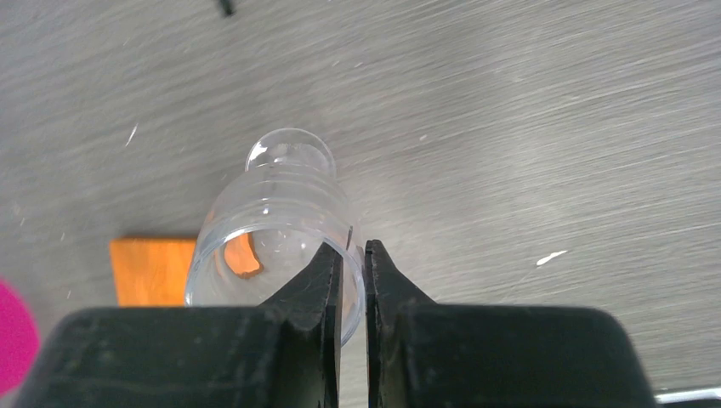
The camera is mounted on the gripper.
nearer the camera? the spot at [96, 230] or the spot at [596, 108]
Answer: The spot at [596, 108]
Of the spot at [114, 209] and the spot at [458, 249], which is a longer way from the camera?
Answer: The spot at [114, 209]
Could you estimate how far the spot at [640, 96] is from the camera (cm)? Round it.
Answer: 31cm
What's the distance to the spot at [366, 196] from the camera position (cm)? Round it.
Answer: 36cm
